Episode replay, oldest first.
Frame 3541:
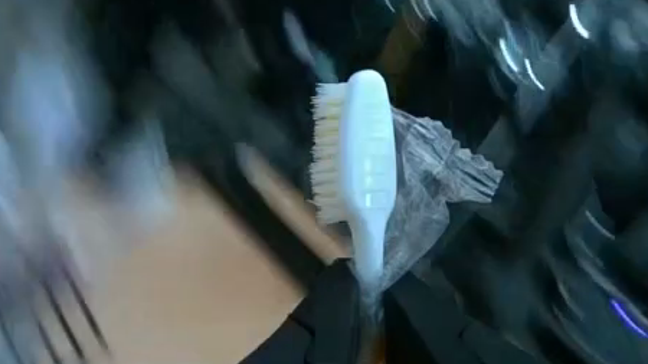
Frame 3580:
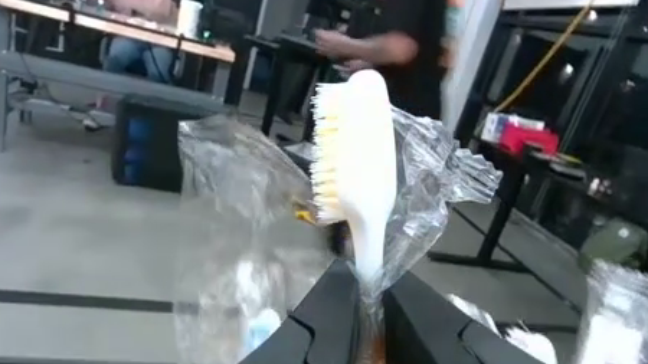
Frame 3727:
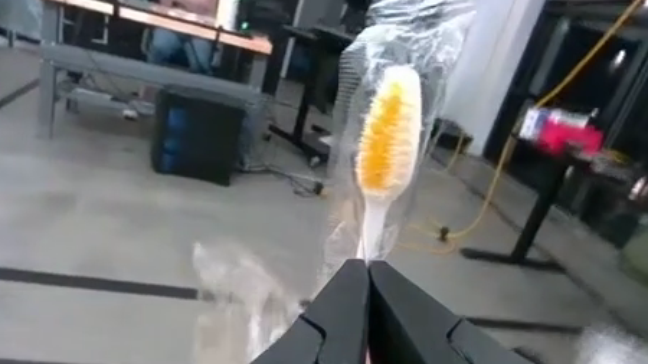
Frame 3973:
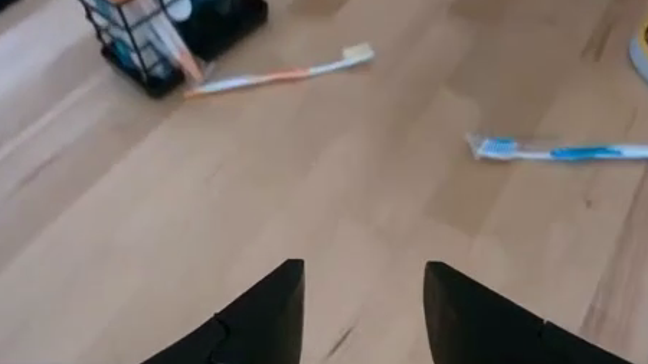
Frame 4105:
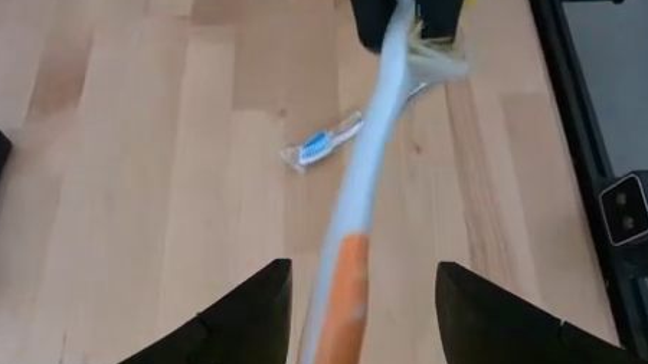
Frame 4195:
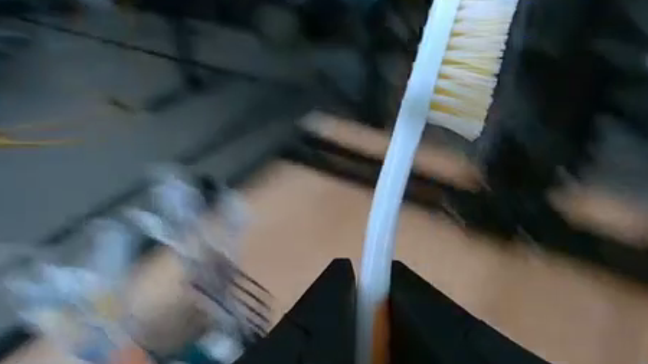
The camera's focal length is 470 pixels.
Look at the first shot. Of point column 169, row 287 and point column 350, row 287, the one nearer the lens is point column 350, row 287.
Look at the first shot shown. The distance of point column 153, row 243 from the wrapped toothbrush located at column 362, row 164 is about 406 millimetres.
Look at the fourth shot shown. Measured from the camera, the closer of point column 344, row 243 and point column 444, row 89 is point column 344, row 243.
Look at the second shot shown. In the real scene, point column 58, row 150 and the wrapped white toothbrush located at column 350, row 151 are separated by 3149 millimetres, point to point.
